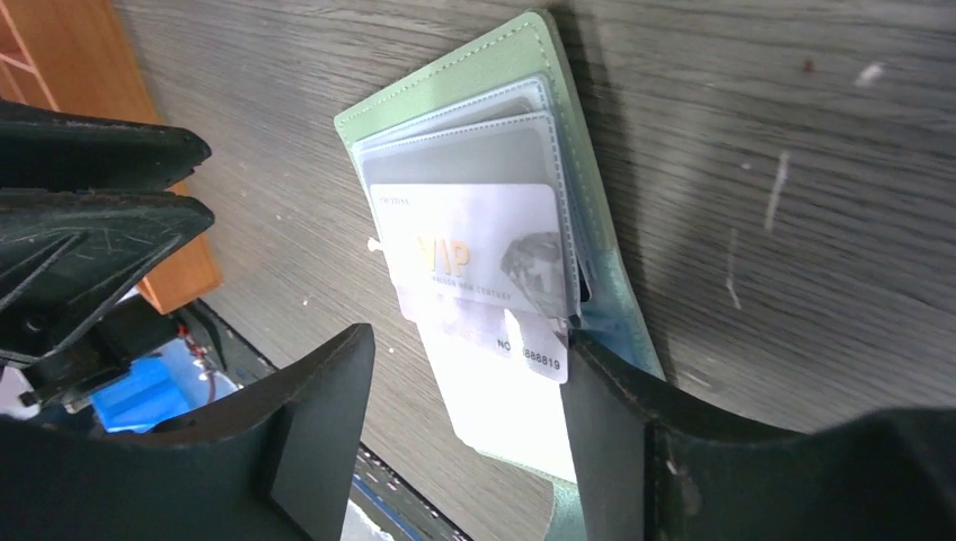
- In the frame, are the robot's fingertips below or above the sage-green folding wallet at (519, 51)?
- below
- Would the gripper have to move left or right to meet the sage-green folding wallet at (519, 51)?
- right
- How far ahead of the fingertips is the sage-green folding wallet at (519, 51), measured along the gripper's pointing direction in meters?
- 0.033 m
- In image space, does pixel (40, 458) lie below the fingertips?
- yes
